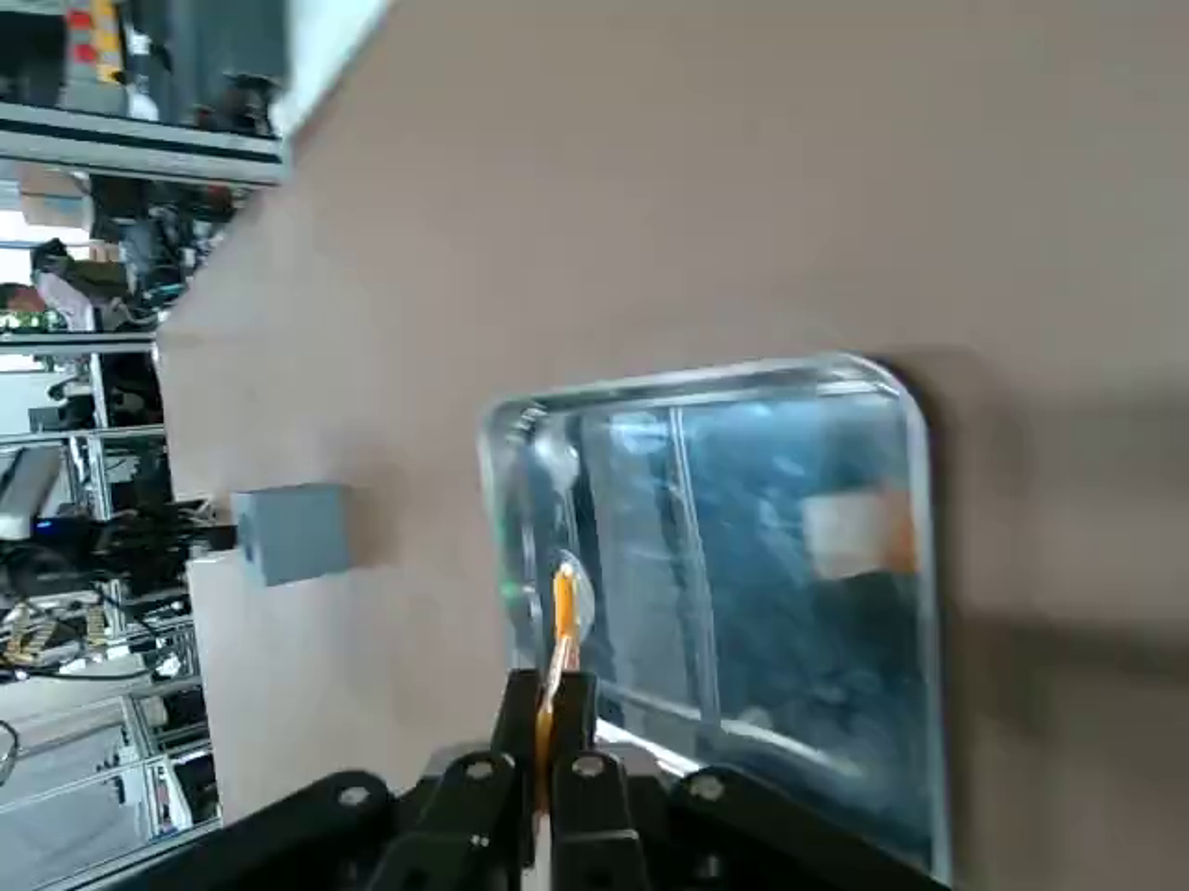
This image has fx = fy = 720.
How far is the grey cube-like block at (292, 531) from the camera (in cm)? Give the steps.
Physical span ~ 8.9 cm
Edges: (287, 488), (298, 580)
Span in the image = sqrt((298 - 287)**2 + (580 - 488)**2) = 93 px
Depth = focal length * physical span / span in the image = 720 * 8.9 / 93 = 68.9 cm
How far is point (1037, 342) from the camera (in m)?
0.20
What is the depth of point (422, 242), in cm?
50.8
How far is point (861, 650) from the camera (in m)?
0.26
